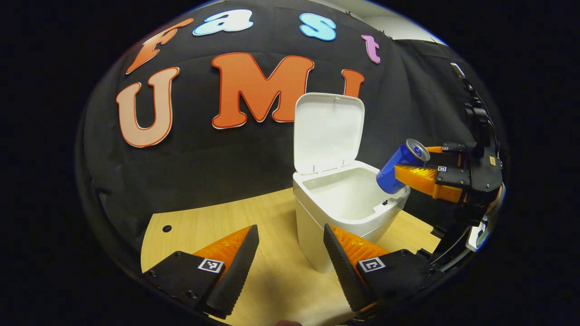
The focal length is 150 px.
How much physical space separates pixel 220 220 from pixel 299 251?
1.148ft

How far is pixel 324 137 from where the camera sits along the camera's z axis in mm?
329

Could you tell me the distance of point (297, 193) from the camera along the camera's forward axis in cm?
30.5

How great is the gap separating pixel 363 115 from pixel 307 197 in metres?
0.29

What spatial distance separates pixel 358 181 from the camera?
0.39 meters

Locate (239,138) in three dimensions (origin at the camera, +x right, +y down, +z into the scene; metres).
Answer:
(-0.190, -0.115, 0.516)

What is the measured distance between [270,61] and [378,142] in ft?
2.76

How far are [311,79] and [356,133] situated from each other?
0.38 m

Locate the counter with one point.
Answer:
(204,222)

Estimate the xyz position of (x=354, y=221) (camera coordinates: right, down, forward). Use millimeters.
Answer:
(91, 89, 176)

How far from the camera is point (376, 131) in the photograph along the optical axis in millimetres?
806

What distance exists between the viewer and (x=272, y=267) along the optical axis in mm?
337

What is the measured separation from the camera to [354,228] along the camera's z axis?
0.17 meters

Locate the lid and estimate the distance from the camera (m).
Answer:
(328, 132), 0.328 m

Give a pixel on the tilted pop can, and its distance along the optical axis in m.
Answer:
(392, 171), 0.206 m

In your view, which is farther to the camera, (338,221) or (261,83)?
(261,83)

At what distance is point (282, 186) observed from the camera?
2.401 ft

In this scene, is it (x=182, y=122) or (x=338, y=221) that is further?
(x=182, y=122)

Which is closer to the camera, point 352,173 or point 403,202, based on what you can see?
point 403,202

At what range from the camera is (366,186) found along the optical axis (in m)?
0.37
